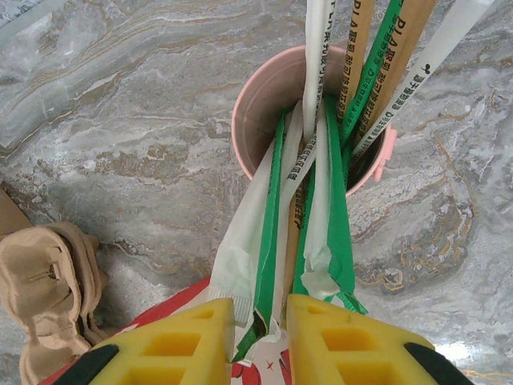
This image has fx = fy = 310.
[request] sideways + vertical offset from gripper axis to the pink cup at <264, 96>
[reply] right by 0.004 meters, up by 0.041 meters
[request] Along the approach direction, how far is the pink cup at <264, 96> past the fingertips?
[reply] about 0.149 meters
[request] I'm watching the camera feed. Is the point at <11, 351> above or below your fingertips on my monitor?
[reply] below
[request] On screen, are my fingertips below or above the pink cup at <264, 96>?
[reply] below
